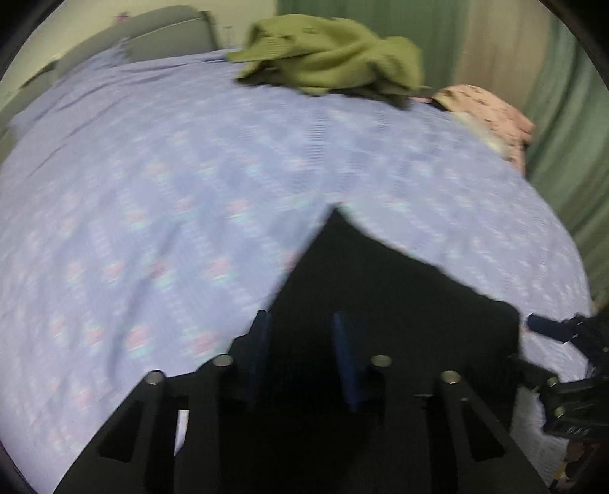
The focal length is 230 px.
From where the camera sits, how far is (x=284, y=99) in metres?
0.388

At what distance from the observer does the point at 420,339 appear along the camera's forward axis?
172 mm

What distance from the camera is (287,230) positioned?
0.229 meters

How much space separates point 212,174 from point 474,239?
1.137ft

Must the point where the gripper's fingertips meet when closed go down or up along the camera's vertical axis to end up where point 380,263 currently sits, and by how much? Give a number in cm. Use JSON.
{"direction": "up", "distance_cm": 3.0}

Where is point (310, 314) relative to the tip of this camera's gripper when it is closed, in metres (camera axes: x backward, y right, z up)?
(-0.047, 0.007, -0.009)

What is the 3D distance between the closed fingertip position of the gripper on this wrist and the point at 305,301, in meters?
0.052

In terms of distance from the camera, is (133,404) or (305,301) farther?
(305,301)

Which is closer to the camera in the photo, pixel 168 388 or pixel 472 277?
pixel 168 388

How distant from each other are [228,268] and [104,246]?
158mm

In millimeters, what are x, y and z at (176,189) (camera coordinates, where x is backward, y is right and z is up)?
(-243, -150, 83)

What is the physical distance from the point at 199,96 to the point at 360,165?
1.400 ft

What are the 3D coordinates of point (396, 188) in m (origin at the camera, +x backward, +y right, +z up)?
(-0.274, 0.122, 0.090)

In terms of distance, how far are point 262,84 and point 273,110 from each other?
0.193m

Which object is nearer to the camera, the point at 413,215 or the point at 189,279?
the point at 189,279

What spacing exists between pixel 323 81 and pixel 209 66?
53.9cm

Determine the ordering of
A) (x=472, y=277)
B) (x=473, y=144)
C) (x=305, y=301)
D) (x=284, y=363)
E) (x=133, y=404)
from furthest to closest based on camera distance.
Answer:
(x=473, y=144)
(x=472, y=277)
(x=305, y=301)
(x=284, y=363)
(x=133, y=404)

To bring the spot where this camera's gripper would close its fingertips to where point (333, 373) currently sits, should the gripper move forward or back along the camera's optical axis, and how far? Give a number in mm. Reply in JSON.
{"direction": "forward", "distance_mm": 25}

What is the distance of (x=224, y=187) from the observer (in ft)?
0.820

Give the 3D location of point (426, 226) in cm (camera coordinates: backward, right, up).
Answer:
(-24.9, 14.8, 3.8)

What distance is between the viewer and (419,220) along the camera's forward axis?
252 millimetres

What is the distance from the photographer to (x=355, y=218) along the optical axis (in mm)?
243

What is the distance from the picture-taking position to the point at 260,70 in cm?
45.0

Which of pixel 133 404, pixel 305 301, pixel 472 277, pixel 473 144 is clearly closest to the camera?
pixel 133 404

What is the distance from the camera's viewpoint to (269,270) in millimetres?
207

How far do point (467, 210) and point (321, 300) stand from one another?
0.862 feet

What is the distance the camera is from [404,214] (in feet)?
0.834
